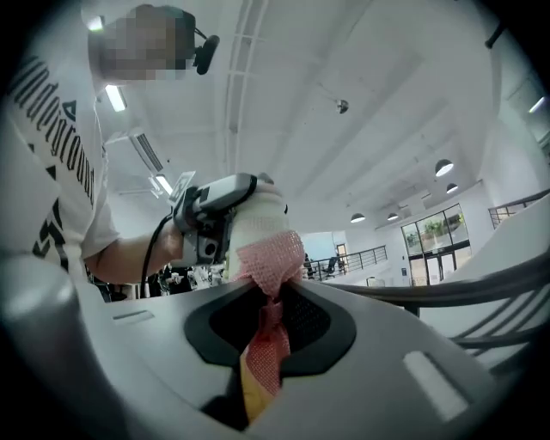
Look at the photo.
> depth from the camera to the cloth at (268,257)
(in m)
0.10
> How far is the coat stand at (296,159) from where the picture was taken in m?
coat stand not visible
